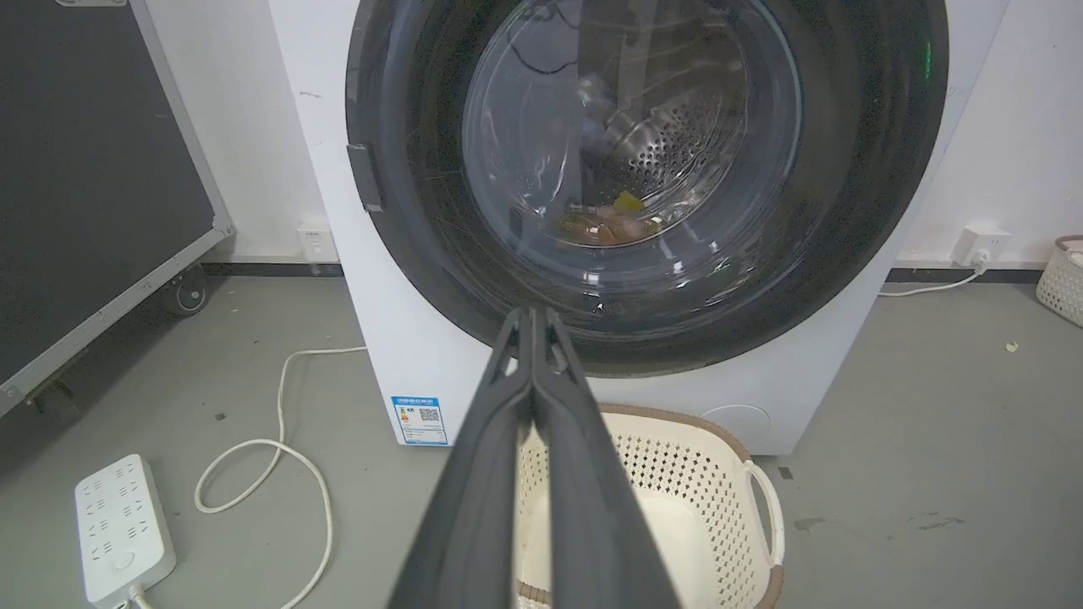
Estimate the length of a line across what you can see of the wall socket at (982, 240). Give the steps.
Real size ≈ 10.7 cm
Edges: (970, 266), (991, 225)
Size in pixels = √((991 - 970)² + (266 - 225)²) = 46 px
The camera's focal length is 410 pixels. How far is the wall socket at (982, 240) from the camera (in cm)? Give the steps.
Depth = focal length × real size / size in pixels = 410 × 10.7 / 46 = 95.4 cm
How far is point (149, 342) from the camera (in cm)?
95.3
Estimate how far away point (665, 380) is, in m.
0.543
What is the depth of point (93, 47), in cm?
70.2
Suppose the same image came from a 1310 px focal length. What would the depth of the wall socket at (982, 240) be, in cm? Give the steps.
Depth = focal length × real size / size in pixels = 1310 × 10.7 / 46 = 304.7 cm
